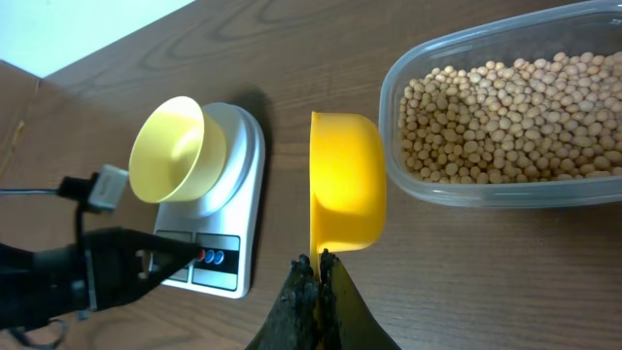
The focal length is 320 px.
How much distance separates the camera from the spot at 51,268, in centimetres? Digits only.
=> 25.4
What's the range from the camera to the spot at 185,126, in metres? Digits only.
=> 0.367
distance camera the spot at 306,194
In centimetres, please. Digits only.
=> 32.6
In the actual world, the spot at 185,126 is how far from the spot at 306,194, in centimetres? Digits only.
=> 16.6
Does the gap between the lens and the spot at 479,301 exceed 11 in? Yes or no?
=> no
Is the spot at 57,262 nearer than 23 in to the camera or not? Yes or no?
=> yes
